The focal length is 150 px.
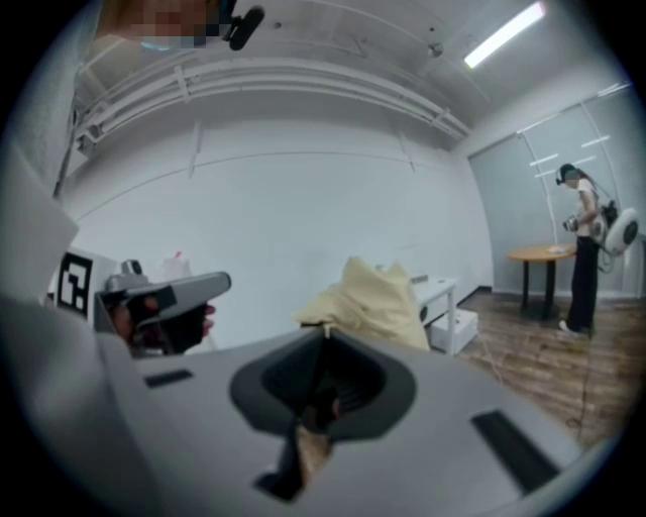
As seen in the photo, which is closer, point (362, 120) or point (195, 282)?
point (195, 282)

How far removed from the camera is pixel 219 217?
1074 mm

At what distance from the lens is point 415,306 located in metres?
0.244

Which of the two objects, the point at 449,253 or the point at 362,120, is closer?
the point at 362,120

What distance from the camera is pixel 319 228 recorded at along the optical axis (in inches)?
50.96

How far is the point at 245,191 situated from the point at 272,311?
102.8cm

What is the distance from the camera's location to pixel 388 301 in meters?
0.223

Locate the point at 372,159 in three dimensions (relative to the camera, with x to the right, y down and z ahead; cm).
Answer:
(50.5, -107.3, 152.2)

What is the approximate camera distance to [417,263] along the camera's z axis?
1.580m

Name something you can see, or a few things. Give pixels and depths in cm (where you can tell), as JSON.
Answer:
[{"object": "round table", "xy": [545, 255]}, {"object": "person", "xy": [582, 246]}, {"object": "garment", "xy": [370, 302], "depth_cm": 23.2}]

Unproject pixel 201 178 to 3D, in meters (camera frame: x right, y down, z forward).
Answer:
(-1.128, -0.672, 1.035)

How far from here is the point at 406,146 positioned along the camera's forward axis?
5.607 ft

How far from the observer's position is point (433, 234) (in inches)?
66.38

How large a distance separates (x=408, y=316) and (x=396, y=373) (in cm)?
19.5

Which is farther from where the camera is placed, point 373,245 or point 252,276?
point 373,245

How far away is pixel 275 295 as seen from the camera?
116.3 centimetres

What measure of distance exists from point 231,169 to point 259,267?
3.006 ft

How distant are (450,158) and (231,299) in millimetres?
3782
